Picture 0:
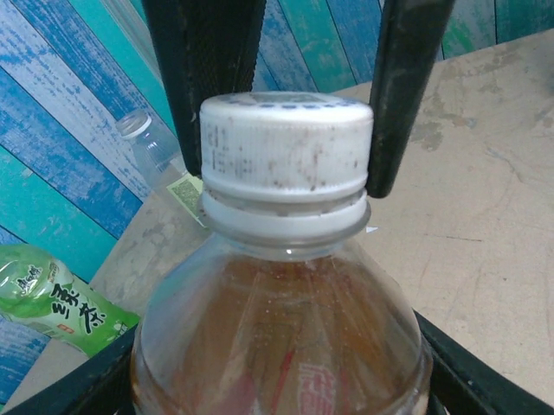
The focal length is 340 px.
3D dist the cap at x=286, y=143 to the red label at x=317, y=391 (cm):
3.9
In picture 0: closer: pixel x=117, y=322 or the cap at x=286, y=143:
cap at x=286, y=143
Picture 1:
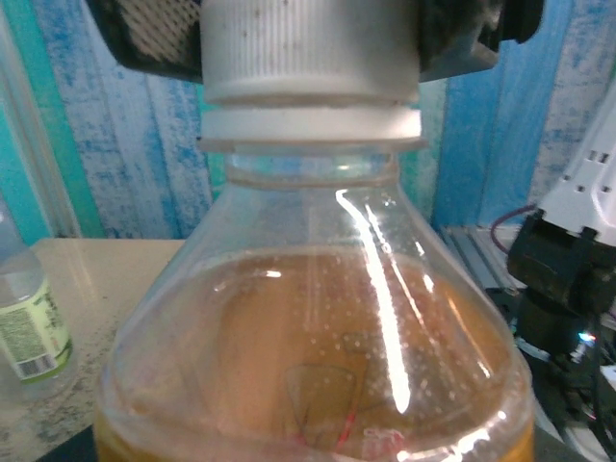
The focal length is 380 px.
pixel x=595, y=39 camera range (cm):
54.5
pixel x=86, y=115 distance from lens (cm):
65.7
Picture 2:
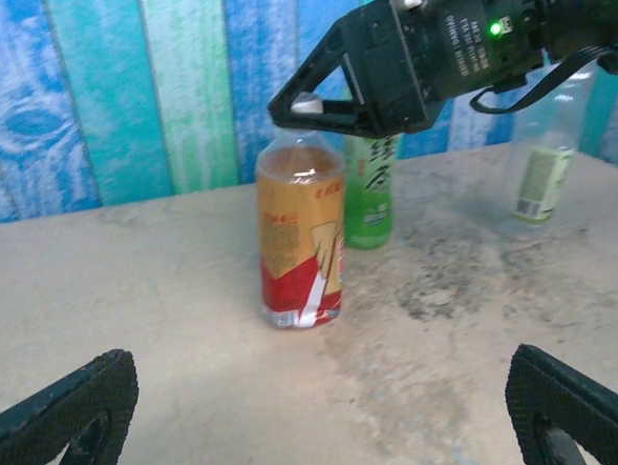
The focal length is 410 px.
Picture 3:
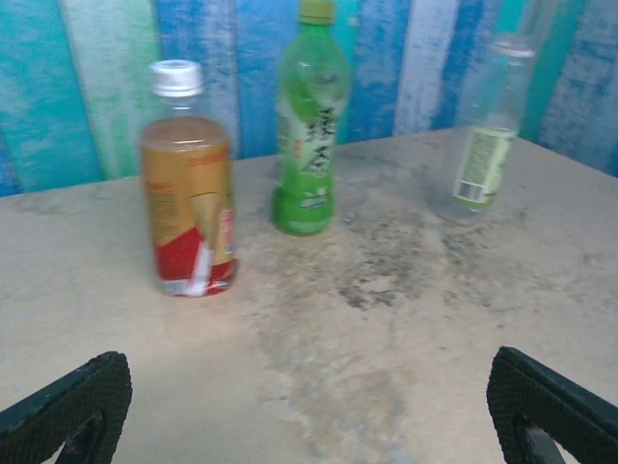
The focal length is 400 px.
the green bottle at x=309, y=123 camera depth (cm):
35.6
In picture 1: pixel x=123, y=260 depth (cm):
61.7
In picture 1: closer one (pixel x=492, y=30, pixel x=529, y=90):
pixel x=492, y=30
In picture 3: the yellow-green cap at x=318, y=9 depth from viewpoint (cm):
32.0
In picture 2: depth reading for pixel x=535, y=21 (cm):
18.2
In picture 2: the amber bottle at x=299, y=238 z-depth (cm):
29.8
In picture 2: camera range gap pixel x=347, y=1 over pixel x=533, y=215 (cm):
9.9
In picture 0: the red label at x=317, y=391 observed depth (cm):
5.4
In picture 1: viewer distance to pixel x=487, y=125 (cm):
60.7
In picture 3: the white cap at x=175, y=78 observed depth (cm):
25.1
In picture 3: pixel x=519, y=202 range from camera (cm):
51.9
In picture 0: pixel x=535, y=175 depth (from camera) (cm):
33.0
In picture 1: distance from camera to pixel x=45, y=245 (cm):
66.7
